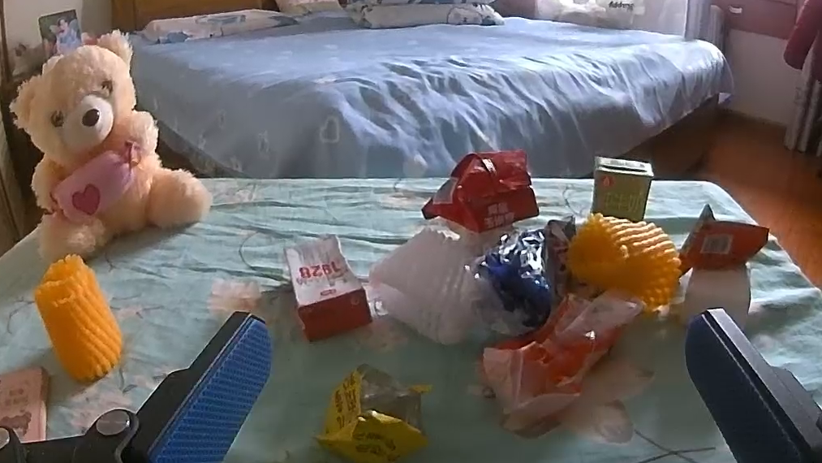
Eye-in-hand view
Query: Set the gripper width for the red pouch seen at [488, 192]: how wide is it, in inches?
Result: 2.4 in.
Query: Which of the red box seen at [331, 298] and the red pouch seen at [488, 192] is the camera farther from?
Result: The red pouch.
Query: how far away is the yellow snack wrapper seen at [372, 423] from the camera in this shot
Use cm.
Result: 21.8 cm.
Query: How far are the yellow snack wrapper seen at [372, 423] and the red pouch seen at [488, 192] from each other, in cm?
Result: 20.5 cm.
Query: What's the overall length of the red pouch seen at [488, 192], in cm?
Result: 8.5 cm.
